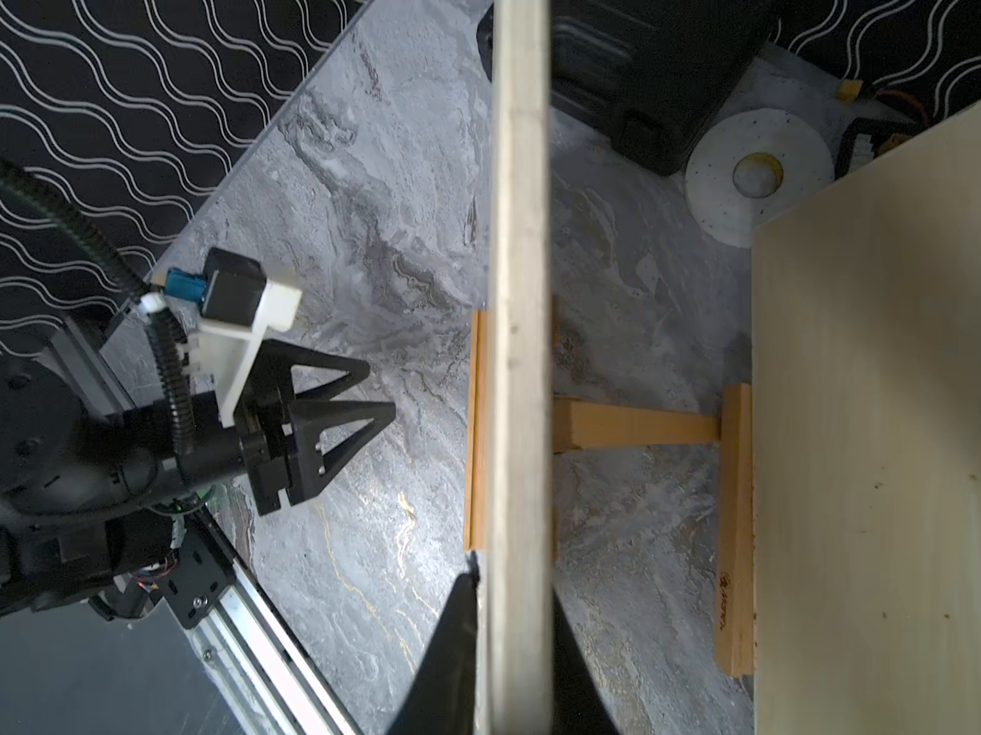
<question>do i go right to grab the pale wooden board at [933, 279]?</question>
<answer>yes</answer>
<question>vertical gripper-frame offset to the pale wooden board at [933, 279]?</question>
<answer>up: 3 cm</answer>
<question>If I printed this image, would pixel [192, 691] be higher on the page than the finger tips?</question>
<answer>no</answer>
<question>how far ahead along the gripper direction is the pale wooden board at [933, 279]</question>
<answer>14 cm</answer>
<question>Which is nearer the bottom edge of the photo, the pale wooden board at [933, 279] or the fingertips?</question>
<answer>the fingertips</answer>
